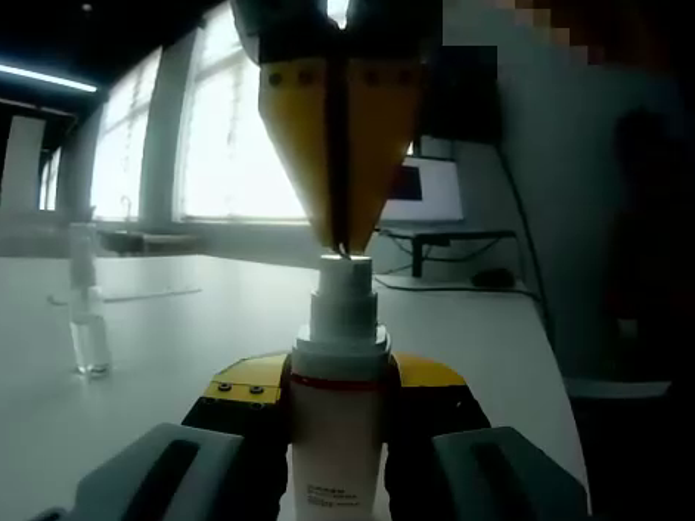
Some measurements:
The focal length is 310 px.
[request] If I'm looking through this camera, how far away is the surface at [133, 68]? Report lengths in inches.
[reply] 101.5 inches
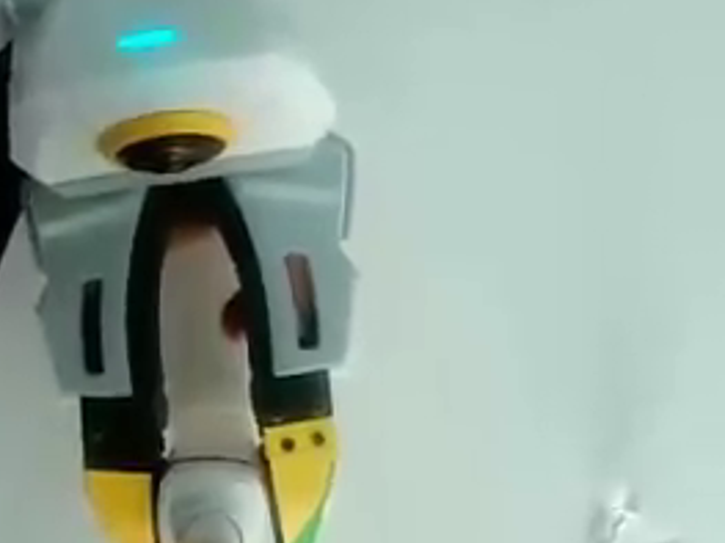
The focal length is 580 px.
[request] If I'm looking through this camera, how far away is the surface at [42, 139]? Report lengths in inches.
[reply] 3.7 inches
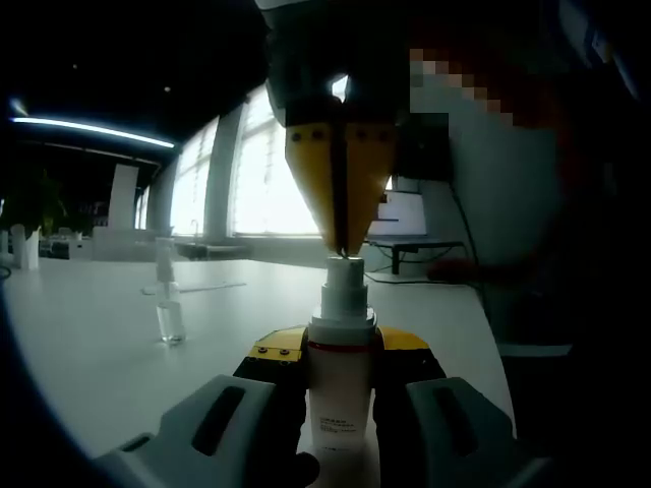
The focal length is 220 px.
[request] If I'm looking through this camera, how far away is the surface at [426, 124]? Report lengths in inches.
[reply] 37.7 inches
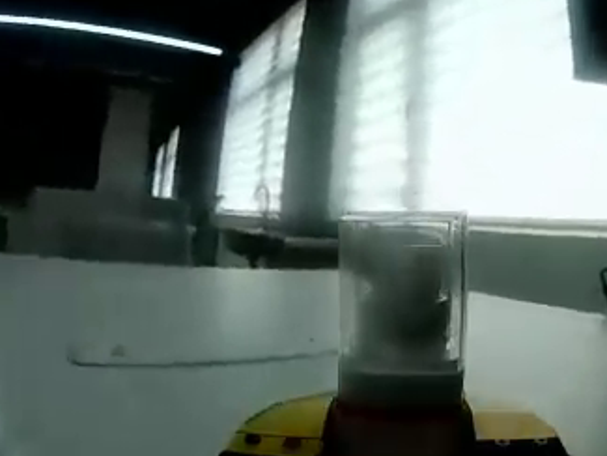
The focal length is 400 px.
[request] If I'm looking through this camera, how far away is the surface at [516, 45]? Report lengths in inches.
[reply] 46.8 inches
